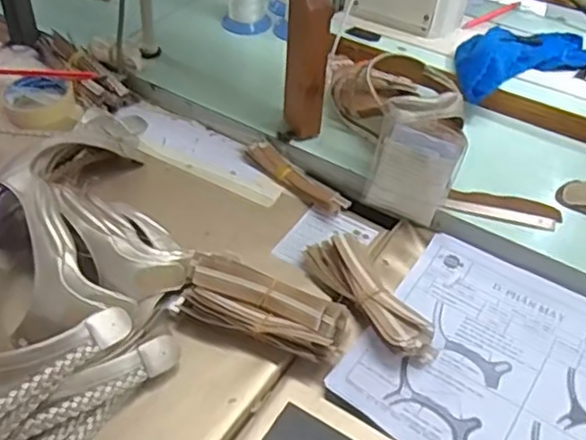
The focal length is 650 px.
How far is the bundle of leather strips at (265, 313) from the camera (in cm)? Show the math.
Edges: (190, 277), (349, 334)
Actual size ≈ 14.7 cm
Size in the image = √((349 - 190)² + (334 - 277)²) = 169 px
Distance = focal length · actual size / size in the image = 650 · 14.7 / 169 = 56.5 cm
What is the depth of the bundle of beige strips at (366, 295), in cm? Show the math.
Edges: (312, 244), (437, 352)
Actual size ≈ 14.8 cm
Size in the image = √((437 - 312)² + (352 - 244)²) = 165 px
Distance = focal length · actual size / size in the image = 650 · 14.8 / 165 = 58.3 cm
